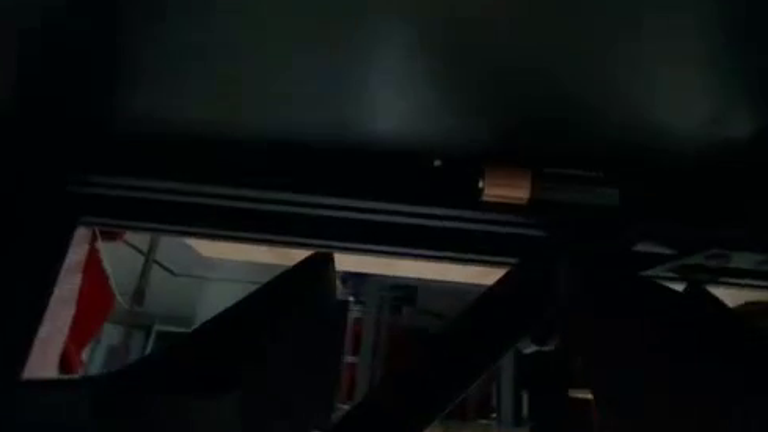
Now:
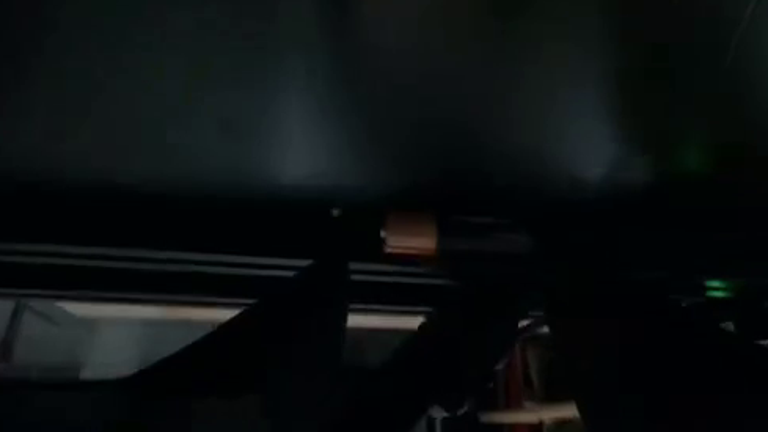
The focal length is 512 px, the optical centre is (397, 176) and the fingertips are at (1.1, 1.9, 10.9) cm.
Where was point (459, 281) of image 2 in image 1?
[548, 233]
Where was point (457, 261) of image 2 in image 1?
[547, 212]
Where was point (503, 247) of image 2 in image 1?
[592, 201]
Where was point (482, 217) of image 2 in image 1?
[573, 172]
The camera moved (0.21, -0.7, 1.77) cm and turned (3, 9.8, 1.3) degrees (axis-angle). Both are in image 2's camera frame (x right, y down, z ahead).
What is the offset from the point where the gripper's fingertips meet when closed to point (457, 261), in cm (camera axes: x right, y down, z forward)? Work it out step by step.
In image 1: (547, 212)
Lens distortion: small
With the camera's turn undone = (547, 212) rotated by (-3, -9.8, -1.3) degrees = (457, 235)
Shift in y = 235 - 261 = -26 px
Pixels from centre = 235 - 176 = 59 px
Depth = (focal length * move down - pixels from centre * move ahead) / shift = (512 * (-0.7) - 59 * 1.77) / (-26) = (-358.4 - 104.43) / (-26) = -462.83 / (-26) = 17.8 cm
Right of the camera = (x - centre x) * depth / focal length = (457 - 397) * 17.8 / 512 = 2.1 cm
Down from the camera = (y - centre y) * depth / focal length = (261 - 176) * 17.8 / 512 = 3.0 cm
Offset = (right, down, depth) - fingertips = (2.1, 3.0, 17.8) - (1.1, 1.9, 10.9) = (1.0, 1.1, 6.9) cm
Between the fingers? no
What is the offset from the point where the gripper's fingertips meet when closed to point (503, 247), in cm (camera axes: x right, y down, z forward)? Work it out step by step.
In image 1: (592, 201)
Lens distortion: small
With the camera's turn undone = (592, 201) rotated by (-3, -9.8, -1.3) degrees = (498, 223)
Shift in y = 223 - 247 = -24 px
Pixels from centre = 223 - 176 = 47 px
Depth = (focal length * move down - pixels from centre * move ahead) / shift = (512 * (-0.7) - 47 * 1.77) / (-24) = (-358.4 - 83.19) / (-24) = -441.59 / (-24) = 18.4 cm
Right of the camera = (x - centre x) * depth / focal length = (503 - 397) * 18.4 / 512 = 3.8 cm
Down from the camera = (y - centre y) * depth / focal length = (247 - 176) * 18.4 / 512 = 2.6 cm
Offset = (right, down, depth) - fingertips = (3.8, 2.6, 18.4) - (1.1, 1.9, 10.9) = (2.7, 0.7, 7.5) cm
Between the fingers? no
